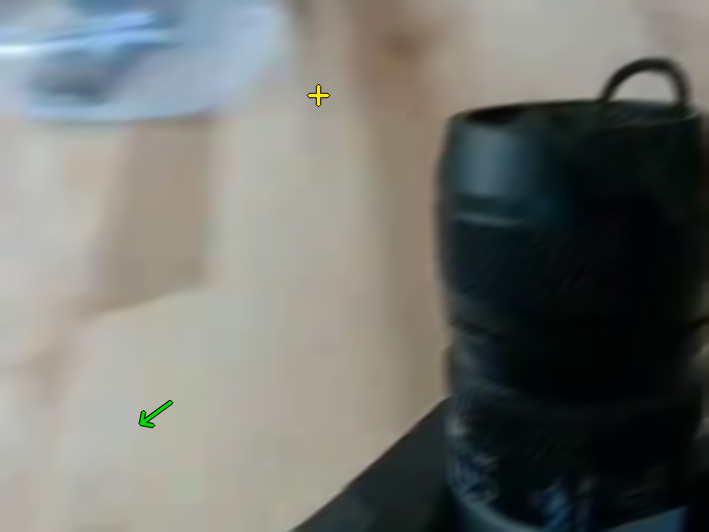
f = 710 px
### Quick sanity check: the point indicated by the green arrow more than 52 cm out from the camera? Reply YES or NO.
NO

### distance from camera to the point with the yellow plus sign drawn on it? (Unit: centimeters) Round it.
30 cm

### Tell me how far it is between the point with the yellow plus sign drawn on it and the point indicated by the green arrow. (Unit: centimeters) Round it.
15 cm

